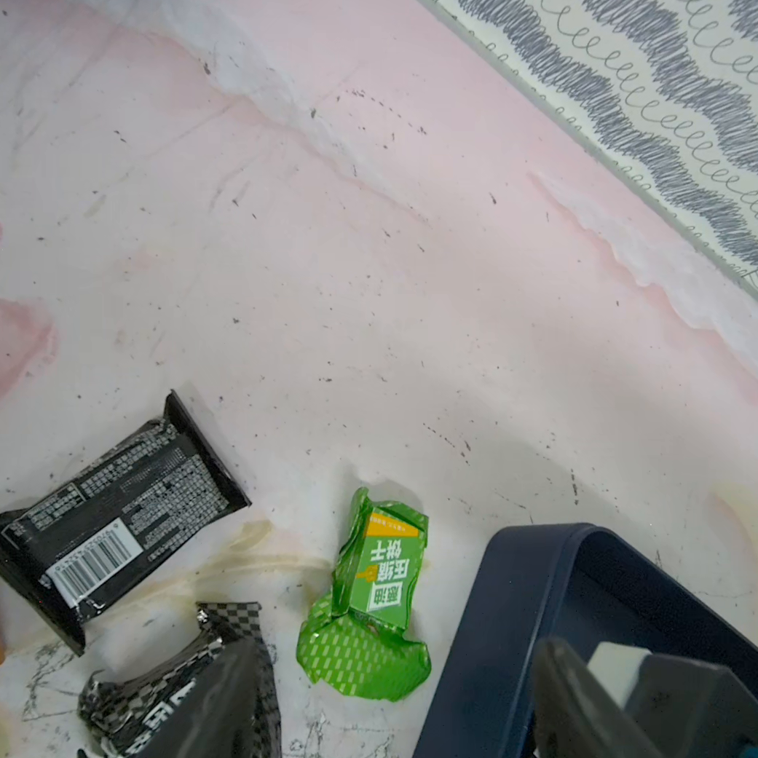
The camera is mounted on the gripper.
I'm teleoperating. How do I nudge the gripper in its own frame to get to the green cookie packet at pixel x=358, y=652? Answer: 1.4 centimeters left / 8.6 centimeters down / 6.8 centimeters forward
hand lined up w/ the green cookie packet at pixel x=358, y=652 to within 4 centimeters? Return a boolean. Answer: False
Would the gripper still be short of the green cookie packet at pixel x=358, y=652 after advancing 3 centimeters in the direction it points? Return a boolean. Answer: True
